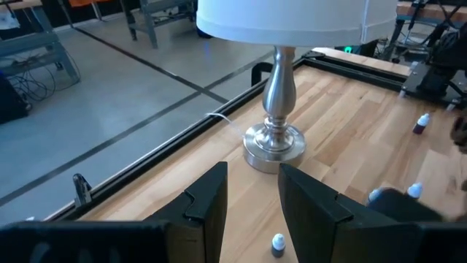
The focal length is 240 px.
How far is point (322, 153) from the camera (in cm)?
50.5
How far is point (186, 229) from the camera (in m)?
0.041
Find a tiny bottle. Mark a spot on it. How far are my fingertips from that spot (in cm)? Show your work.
Where the fingertips would meet: pixel (257, 174), depth ≈ 11.0 cm
Tiny bottle: pixel (424, 120), depth ≈ 52.5 cm
Ahead = object depth − fingertip depth = 52.5 − 11.0 = 41.5 cm
Right of the fingertips ≈ 41.5 cm
Down from the fingertips ≈ -4.9 cm
Distance = √(ahead² + right² + down²) = √(41.5² + 41.5² + (-4.9)²) = 58.9 cm
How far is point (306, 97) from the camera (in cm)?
67.9
